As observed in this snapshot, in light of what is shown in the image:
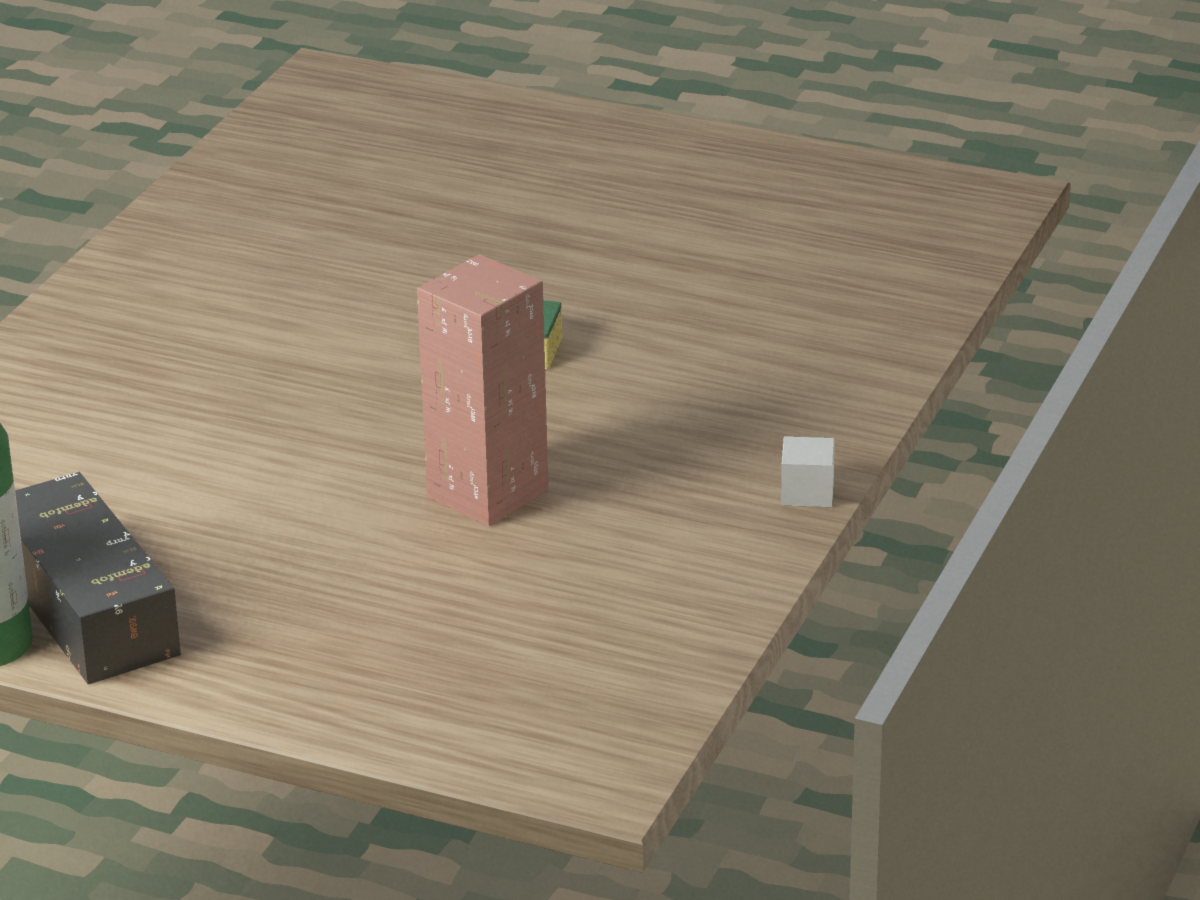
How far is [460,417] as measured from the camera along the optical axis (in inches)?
116.04

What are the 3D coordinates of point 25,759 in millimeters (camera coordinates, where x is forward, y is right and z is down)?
(3920, -625, 337)

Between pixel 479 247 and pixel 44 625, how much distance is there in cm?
69.7

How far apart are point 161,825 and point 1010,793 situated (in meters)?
1.220

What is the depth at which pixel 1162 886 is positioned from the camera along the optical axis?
366.7 cm

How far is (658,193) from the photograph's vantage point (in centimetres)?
347.2

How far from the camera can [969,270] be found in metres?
3.336

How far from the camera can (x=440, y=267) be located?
3.356 meters

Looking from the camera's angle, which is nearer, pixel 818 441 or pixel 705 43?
pixel 818 441

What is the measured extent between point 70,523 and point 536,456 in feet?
1.289

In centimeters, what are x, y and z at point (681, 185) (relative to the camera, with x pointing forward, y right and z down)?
(348.6, 7.9, -25.6)

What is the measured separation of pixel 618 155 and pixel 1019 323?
4.141 ft

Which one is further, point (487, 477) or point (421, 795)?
point (487, 477)

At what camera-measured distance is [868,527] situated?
14.045ft

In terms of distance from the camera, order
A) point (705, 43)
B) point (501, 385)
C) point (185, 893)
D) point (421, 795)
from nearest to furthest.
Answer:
point (421, 795) → point (501, 385) → point (185, 893) → point (705, 43)

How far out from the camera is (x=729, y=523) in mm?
2983

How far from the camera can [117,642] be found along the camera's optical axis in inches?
110.17

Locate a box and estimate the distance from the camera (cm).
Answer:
(93, 581), 280.9 cm
